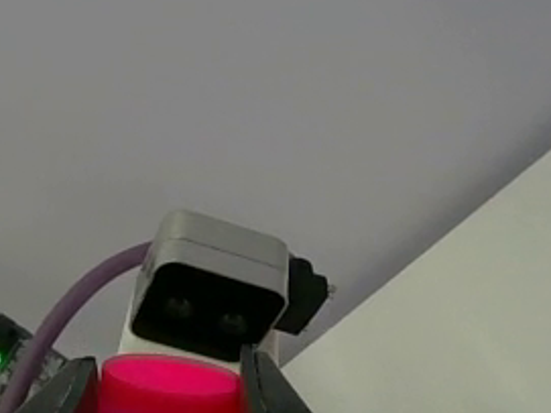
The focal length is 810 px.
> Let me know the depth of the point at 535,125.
746 mm
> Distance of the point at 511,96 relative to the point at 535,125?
37 mm
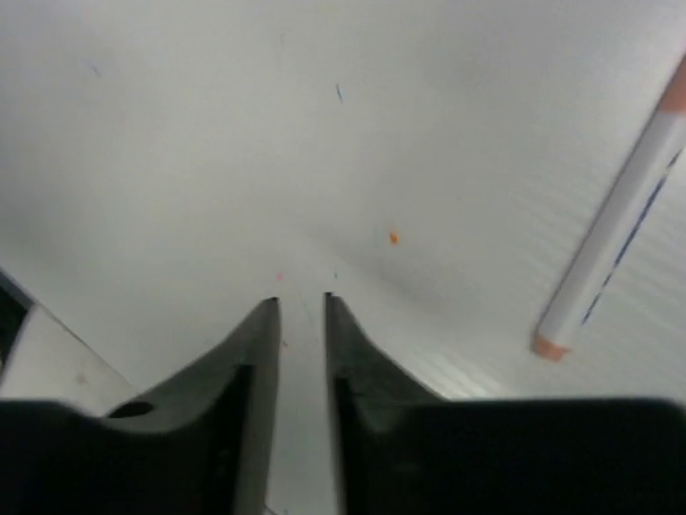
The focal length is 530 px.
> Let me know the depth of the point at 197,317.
247 mm
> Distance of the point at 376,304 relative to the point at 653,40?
136 mm
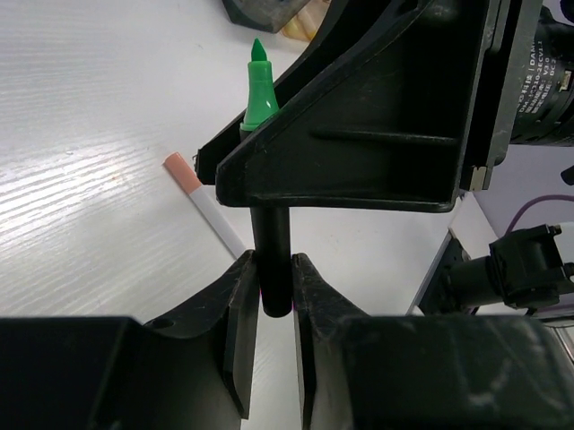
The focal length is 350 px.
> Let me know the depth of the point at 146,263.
219 mm
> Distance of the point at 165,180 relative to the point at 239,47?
189 mm
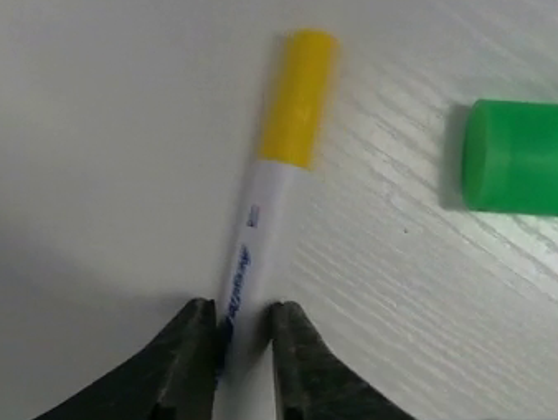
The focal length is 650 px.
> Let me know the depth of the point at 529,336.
160 mm
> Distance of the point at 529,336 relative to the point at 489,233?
28 mm
